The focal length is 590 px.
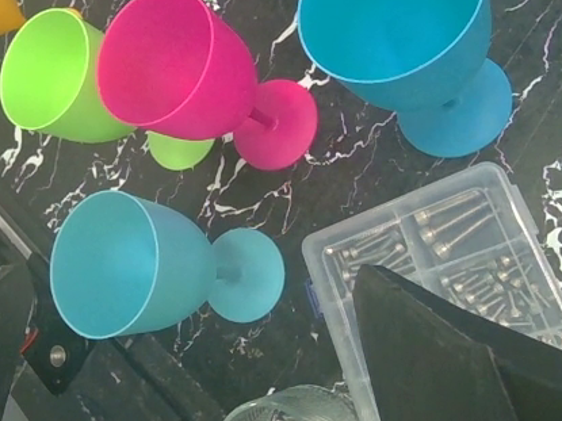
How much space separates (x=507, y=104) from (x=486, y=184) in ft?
0.236

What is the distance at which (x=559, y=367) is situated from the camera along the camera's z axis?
85 mm

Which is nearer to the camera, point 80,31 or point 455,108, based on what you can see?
point 80,31

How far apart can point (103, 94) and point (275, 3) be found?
210 mm

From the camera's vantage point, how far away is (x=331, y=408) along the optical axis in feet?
1.164

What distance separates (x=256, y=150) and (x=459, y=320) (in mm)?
382

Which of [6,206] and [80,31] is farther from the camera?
[6,206]

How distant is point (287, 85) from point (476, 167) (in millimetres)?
171

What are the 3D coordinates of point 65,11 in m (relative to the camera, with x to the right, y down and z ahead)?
(-0.141, -0.131, 0.366)

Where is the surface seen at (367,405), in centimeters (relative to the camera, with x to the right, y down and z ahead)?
(5.3, 12.2, 38.0)

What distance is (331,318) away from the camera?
39.5 cm

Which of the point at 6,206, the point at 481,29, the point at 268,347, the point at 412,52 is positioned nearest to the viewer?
the point at 481,29

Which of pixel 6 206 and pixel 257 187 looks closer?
pixel 257 187

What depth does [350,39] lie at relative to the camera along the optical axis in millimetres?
324

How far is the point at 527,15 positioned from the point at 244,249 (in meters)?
0.258

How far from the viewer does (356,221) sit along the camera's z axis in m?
0.395

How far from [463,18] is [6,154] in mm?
499

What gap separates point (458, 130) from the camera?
1.359 ft

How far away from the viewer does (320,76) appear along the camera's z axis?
1.531ft

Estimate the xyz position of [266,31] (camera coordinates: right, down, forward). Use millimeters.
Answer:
(-14, -150, 492)

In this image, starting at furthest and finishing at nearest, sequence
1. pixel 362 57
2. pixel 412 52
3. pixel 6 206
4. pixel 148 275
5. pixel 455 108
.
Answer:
pixel 6 206
pixel 455 108
pixel 148 275
pixel 412 52
pixel 362 57

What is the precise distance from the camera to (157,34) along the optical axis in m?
0.359

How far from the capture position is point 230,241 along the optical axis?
47.8cm
